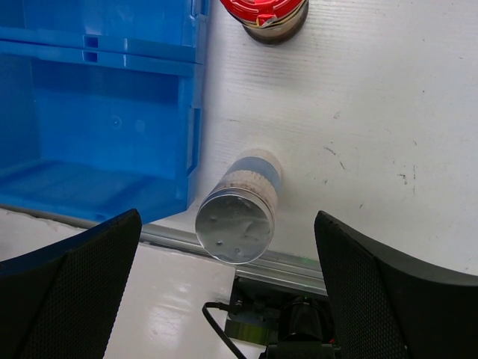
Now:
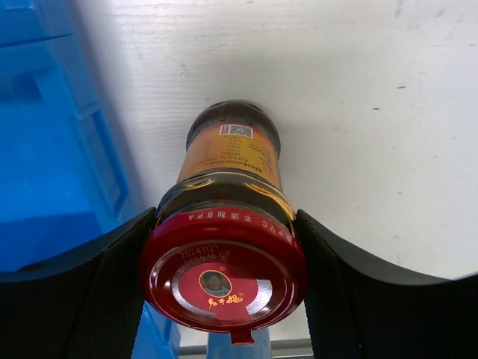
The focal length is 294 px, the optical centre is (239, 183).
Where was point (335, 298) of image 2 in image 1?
on the gripper
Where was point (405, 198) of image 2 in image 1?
[430, 98]
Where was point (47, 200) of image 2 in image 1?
[138, 27]
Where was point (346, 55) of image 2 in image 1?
out of view
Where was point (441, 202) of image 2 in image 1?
[464, 111]
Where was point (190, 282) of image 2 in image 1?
out of view
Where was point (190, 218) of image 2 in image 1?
moved
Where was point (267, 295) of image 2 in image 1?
out of view
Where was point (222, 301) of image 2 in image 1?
out of view
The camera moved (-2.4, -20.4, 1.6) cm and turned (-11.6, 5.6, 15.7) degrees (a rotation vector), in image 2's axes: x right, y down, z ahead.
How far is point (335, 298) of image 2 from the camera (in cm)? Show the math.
Same point in image 1: it moves with the camera, so can't triangulate
Depth ~ 8.5 cm
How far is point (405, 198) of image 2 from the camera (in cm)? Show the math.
Same point in image 1: (430, 98)
Lens distortion: small
Corrected for the turn = (430, 98) rotated by (11.6, -5.6, -15.7) degrees = (369, -13)
Shift in y = -13 - 198 = -211 px
Pixels from centre = -13 - 183 = -196 px
Depth = (focal length * move down - pixels from centre * move ahead) / shift = (294 * (-20.4) - (-196) * 1.6) / (-211) = (-5997.6 - (-313.6)) / (-211) = -5684 / (-211) = 26.9 cm
